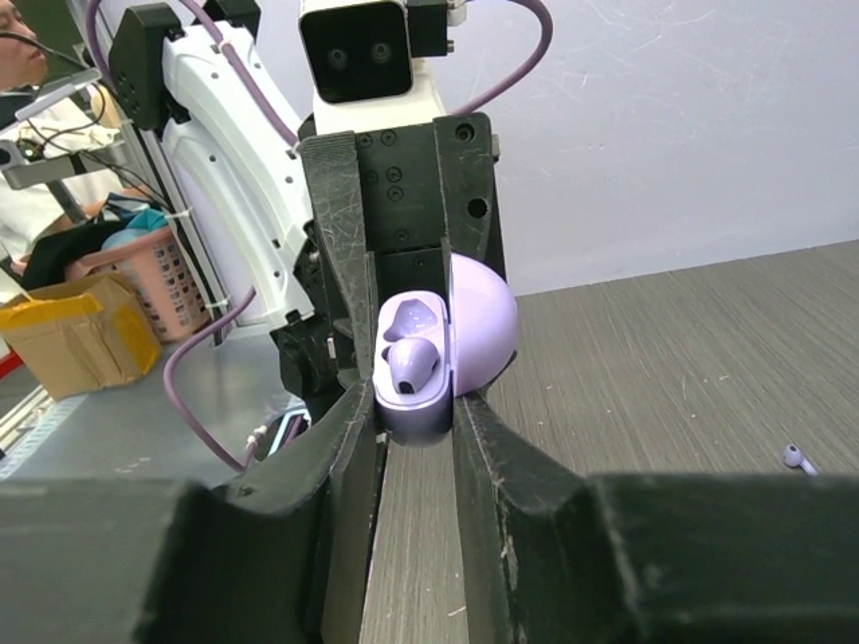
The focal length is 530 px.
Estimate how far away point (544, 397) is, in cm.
54.0
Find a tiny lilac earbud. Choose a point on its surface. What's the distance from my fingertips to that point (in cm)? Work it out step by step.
Where the fingertips would meet: pixel (414, 391), depth ≈ 14.9 cm
Tiny lilac earbud: pixel (412, 356), depth ≈ 13.4 cm
Ahead = object depth − fingertip depth = 13.4 − 14.9 = -1.5 cm
Right of the fingertips ≈ 0.0 cm
Down from the fingertips ≈ -1.1 cm
Distance = √(ahead² + right² + down²) = √((-1.5)² + 0.0² + (-1.1)²) = 1.9 cm
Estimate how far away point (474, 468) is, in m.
0.085
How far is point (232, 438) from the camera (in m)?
0.593
